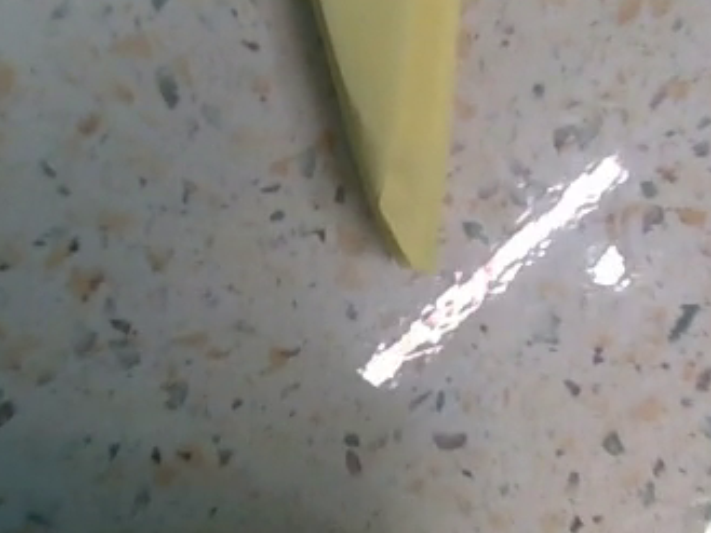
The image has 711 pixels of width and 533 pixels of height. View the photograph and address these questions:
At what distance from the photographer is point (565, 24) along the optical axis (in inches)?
3.64

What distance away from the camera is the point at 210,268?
0.086m

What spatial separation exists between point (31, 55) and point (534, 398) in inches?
2.49

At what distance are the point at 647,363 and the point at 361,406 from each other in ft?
0.123

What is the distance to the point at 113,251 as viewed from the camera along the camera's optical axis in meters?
0.083

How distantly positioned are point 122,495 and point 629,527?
64mm

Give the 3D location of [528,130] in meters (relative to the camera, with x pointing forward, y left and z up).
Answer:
(0.093, -0.019, 0.015)

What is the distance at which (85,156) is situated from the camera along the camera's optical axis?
8.1cm

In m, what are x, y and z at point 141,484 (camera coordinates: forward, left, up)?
(0.087, 0.022, -0.022)

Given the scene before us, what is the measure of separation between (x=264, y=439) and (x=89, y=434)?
1.7 cm

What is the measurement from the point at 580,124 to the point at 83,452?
63mm

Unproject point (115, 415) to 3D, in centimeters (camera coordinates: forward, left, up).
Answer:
(8.5, 2.4, -1.5)

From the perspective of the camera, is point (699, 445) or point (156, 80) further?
point (699, 445)

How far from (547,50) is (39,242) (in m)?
0.055

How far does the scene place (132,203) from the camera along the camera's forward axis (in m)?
0.083

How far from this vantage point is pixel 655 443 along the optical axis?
10.5 centimetres

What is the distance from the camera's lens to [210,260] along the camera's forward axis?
86mm

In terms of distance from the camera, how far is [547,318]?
9.8 cm

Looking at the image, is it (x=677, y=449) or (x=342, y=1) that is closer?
(x=342, y=1)

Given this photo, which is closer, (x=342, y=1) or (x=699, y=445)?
(x=342, y=1)

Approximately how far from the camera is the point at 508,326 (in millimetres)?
96
